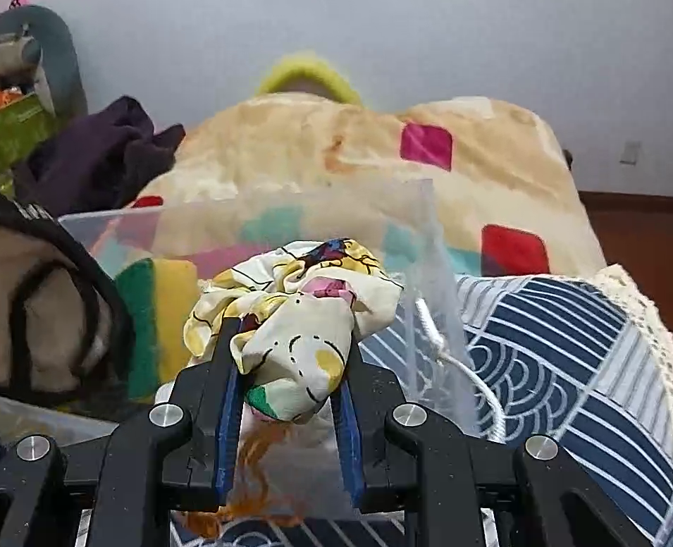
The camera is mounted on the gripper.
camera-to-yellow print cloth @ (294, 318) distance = 0.104 m
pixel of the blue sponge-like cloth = not in the image
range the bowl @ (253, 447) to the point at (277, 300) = no bowl in this image
